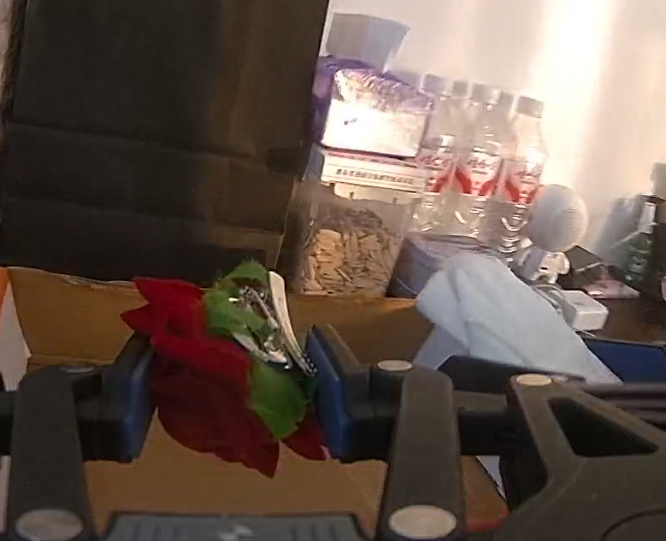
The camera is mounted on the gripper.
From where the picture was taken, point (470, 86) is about 68.9 cm away.
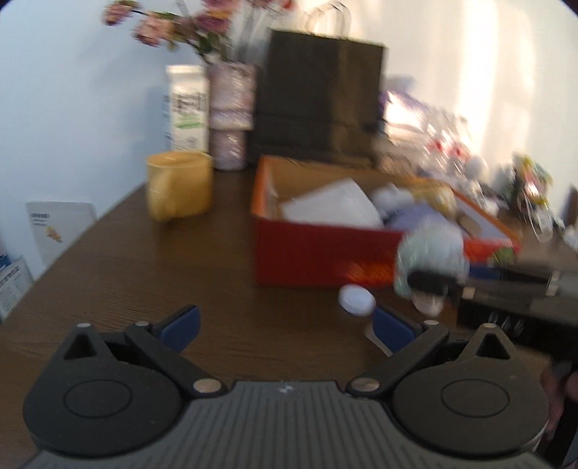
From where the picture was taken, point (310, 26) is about 49.1 cm away.
